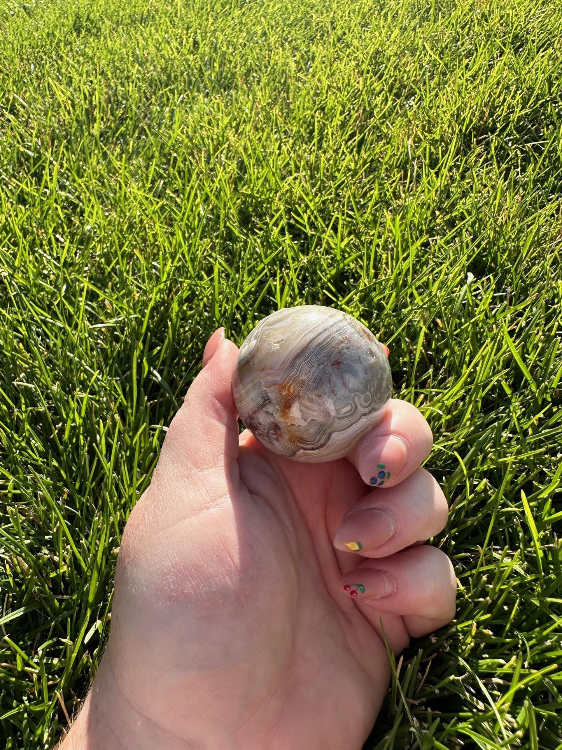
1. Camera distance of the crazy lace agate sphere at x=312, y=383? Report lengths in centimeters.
That's 30.8 cm.
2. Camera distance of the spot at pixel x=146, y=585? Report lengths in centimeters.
That's 30.8 cm.
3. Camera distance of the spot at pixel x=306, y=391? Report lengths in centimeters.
That's 30.8 cm.
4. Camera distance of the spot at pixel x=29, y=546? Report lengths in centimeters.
That's 34.5 cm.
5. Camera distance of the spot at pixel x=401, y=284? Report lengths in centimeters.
That's 41.3 cm.
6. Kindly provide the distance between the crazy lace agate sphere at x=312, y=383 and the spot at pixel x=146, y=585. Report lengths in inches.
~3.2 in
